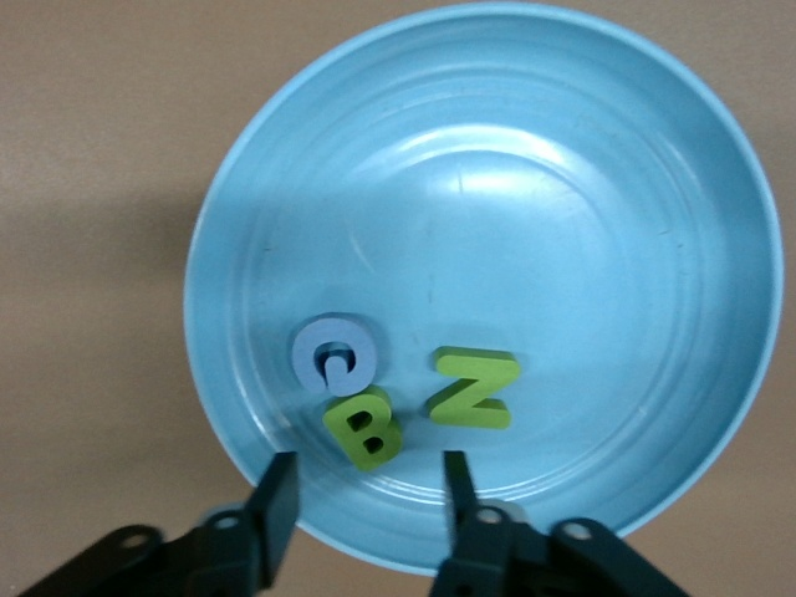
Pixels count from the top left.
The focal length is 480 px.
**Question:** Distance between end-effector fingertips and the blue plate seen at x=522, y=185 (cm)?
**Answer:** Distance is 11.3 cm.

